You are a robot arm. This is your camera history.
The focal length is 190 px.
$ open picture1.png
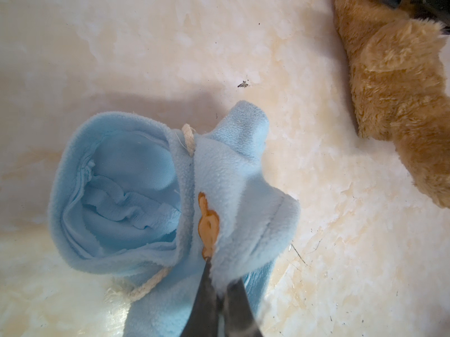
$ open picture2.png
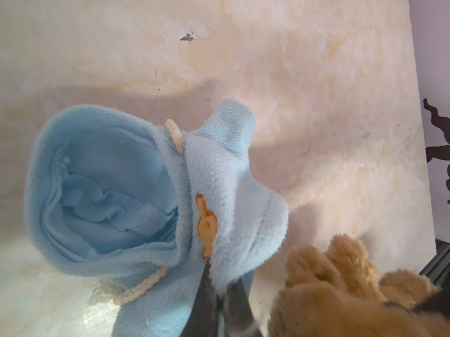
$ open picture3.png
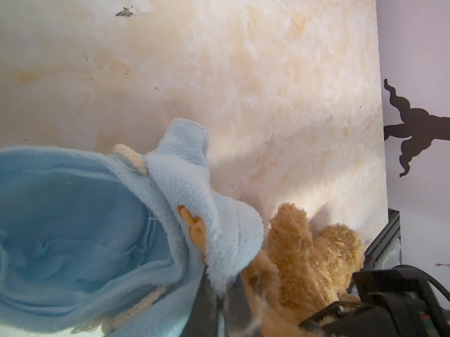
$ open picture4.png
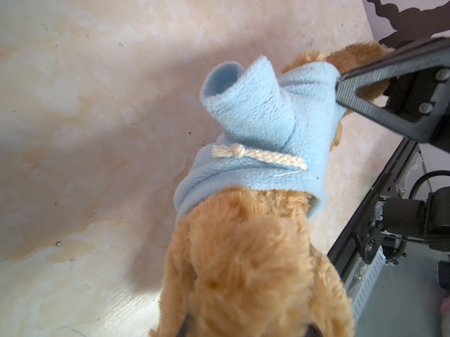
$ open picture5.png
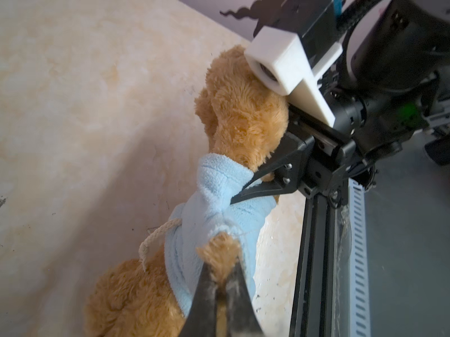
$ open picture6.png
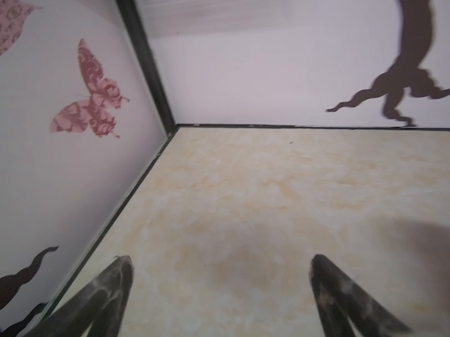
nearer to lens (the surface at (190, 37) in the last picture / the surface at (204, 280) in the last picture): the surface at (204, 280) in the last picture
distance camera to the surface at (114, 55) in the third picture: 5.7 in
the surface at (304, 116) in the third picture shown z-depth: 11.6 in
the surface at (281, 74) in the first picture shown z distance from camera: 9.0 in
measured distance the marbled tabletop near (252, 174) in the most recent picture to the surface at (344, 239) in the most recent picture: 7.3 in
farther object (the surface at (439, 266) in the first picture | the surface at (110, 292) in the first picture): the surface at (439, 266) in the first picture
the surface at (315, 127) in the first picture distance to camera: 9.7 in
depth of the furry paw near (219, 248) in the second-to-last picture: 3.3 in
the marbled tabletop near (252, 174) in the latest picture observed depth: 15.9 in
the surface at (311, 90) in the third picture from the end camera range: 5.1 in
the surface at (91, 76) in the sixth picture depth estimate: 14.4 in
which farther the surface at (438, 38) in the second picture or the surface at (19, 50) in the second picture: the surface at (438, 38) in the second picture
